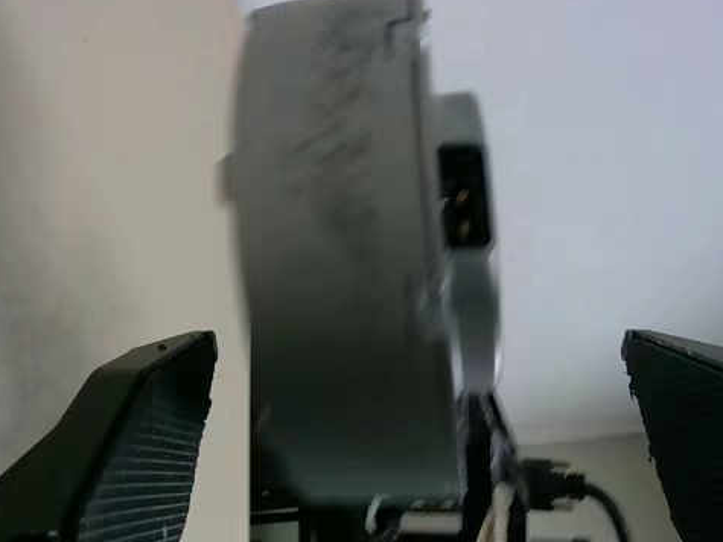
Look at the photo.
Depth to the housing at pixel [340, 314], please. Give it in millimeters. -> approx. 82 millimeters
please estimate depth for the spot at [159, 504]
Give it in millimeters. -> approx. 78 millimeters
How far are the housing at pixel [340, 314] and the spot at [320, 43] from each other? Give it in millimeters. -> approx. 42 millimeters
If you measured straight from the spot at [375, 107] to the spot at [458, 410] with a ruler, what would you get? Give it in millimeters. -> approx. 44 millimeters
